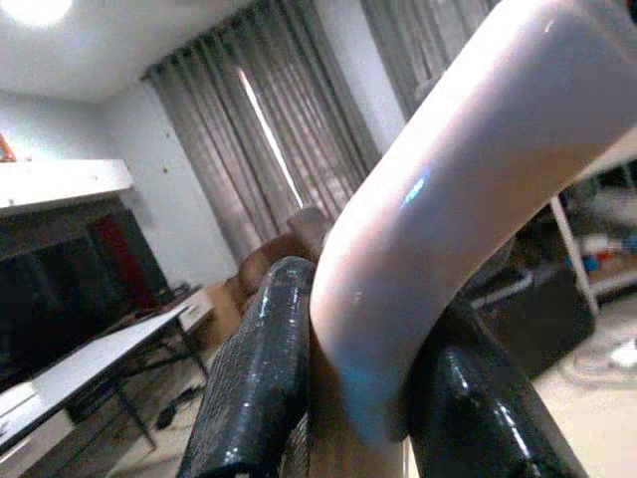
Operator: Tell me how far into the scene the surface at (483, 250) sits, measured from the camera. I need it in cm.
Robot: 6.1 centimeters
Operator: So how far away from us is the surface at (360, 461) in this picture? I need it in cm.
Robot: 7.2 centimeters
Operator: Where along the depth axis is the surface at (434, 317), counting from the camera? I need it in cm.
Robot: 6.2 centimeters
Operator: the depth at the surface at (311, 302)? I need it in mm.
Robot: 74 millimeters
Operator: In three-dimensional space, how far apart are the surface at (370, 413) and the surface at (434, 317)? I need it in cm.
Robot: 2.0 centimeters
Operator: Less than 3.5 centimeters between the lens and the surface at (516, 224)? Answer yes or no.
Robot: no
